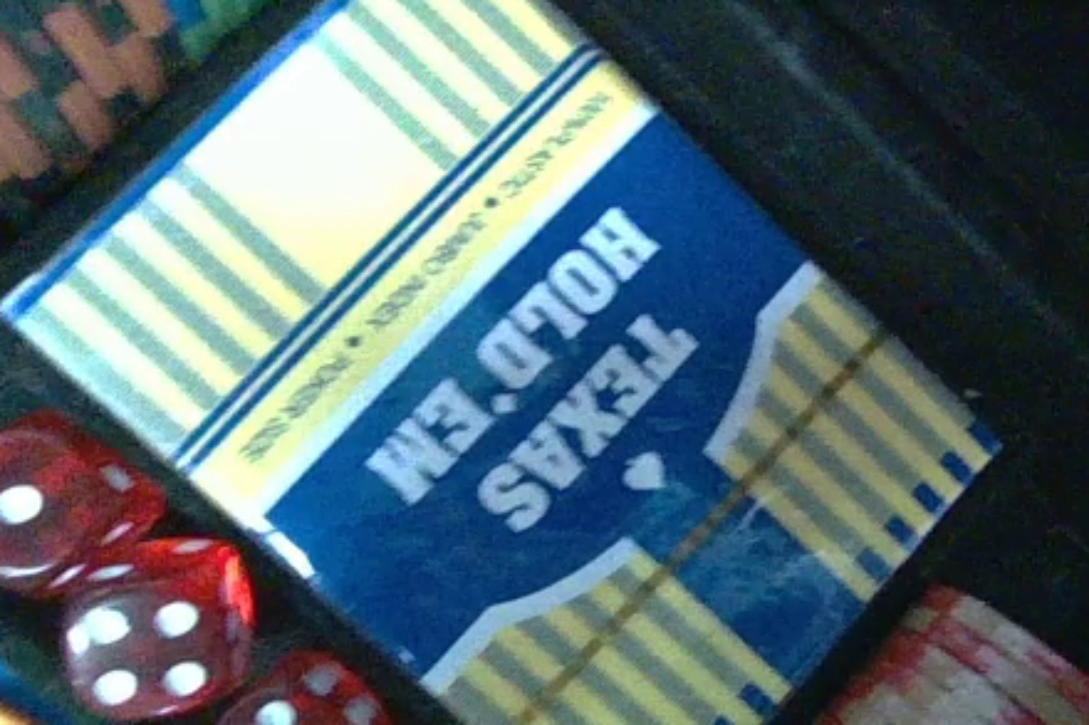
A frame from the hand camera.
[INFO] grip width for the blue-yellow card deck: 89 mm
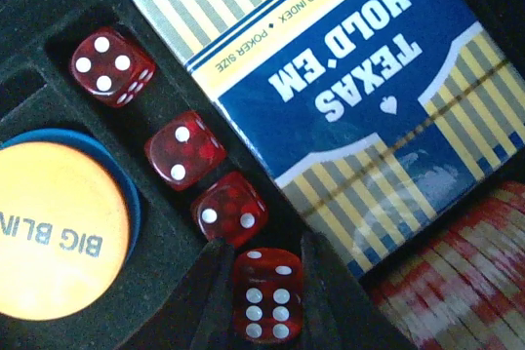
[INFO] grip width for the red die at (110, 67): 19 mm
